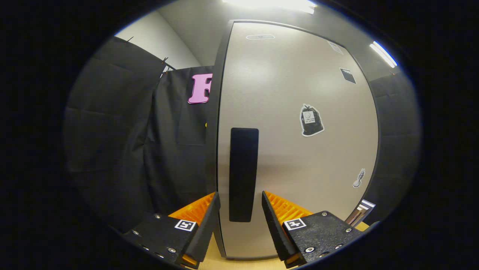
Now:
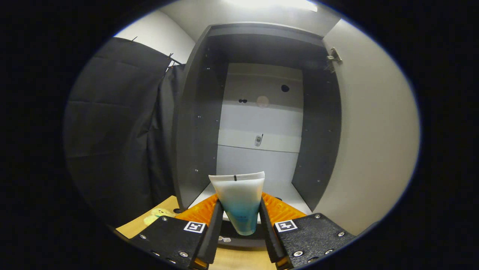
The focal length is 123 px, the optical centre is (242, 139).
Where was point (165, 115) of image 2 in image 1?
[164, 125]
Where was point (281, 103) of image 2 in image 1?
hidden
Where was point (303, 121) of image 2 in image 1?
hidden
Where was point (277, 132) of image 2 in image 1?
hidden
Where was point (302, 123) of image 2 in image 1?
hidden
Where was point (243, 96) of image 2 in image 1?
hidden
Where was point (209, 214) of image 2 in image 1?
on the gripper
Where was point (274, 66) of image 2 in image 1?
hidden
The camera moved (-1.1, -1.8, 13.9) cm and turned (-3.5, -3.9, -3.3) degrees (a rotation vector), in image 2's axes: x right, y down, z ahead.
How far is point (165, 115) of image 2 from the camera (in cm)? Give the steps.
In image 1: (164, 125)
Lens distortion: too large to triangulate
Estimated depth: about 81.6 cm
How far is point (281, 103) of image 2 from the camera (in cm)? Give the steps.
In image 1: hidden, so can't triangulate
Estimated depth: about 46.9 cm
